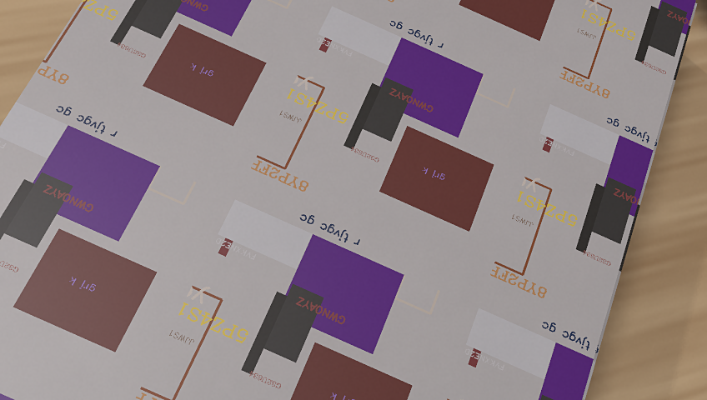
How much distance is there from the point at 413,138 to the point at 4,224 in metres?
0.105

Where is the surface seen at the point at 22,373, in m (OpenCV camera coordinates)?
(-0.073, 0.038, 0.242)

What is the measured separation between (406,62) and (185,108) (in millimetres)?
62

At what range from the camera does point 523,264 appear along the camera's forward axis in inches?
11.00

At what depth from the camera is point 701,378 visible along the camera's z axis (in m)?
0.300

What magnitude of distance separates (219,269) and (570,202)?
9.5 centimetres

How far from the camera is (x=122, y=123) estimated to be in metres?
0.273

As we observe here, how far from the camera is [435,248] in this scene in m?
0.276

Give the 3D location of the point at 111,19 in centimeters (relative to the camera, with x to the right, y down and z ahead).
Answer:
(-6.3, -4.7, 28.6)

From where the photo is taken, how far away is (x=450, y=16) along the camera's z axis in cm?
30.9

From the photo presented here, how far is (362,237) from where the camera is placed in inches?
10.77

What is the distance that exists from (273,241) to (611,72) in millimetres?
113

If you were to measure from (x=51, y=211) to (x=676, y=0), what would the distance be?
0.193 meters

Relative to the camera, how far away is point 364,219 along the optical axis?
10.86 inches

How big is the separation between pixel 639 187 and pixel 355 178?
0.079 metres

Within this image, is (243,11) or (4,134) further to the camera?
(243,11)

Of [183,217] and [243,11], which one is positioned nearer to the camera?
[183,217]

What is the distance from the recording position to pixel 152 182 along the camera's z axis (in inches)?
10.56

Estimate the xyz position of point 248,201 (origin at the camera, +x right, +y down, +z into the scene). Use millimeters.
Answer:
(-26, 0, 271)

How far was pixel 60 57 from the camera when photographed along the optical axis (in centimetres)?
27.8
